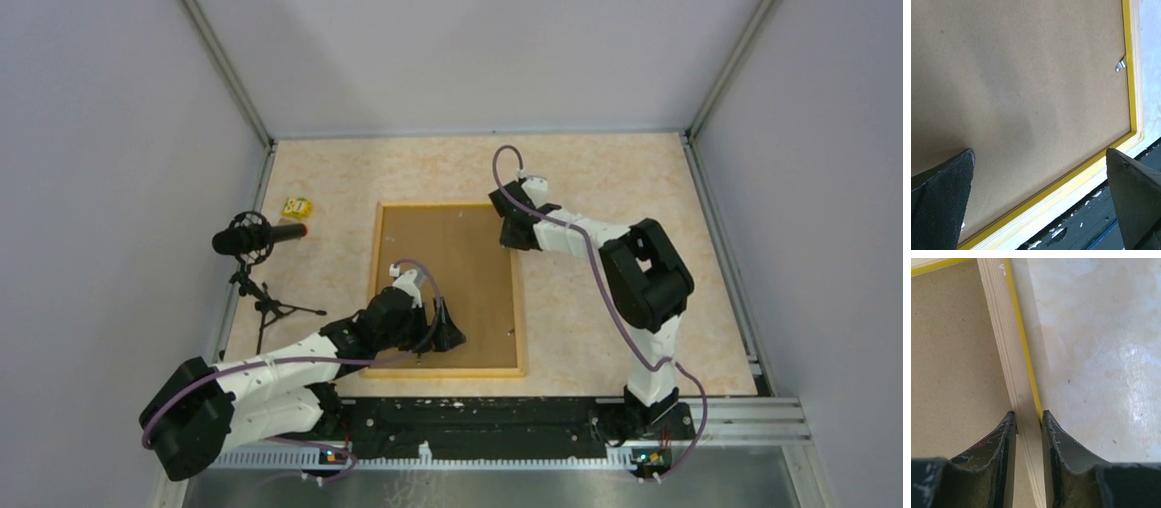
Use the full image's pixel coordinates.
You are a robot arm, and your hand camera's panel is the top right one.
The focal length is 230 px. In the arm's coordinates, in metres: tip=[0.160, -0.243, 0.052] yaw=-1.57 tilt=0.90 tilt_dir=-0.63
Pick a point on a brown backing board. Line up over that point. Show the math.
Brown backing board: at (972, 78)
Spot straight below the gripper: (1012, 142)
Error right in the picture ~ -0.031 m
Error up in the picture ~ 0.049 m
Picture right, in the arm's axes = (cos(yaw), sin(yaw)) = (cos(-1.57), sin(-1.57)) = (0.001, -1.000)
Picture up, in the arm's axes = (-sin(yaw), cos(yaw)) = (1.000, 0.001)
Move = error right * picture right + error up * picture up = -0.031 * (0.001, -1.000) + 0.049 * (1.000, 0.001) = (0.049, 0.031) m
Goal = tip + move = (0.160, -0.243) + (0.049, 0.031) = (0.209, -0.212) m
Distance to move = sqrt(0.049**2 + 0.031**2) = 0.058 m
Lined up before the move (within 0.02 m)? 0.058 >= 0.02, so no
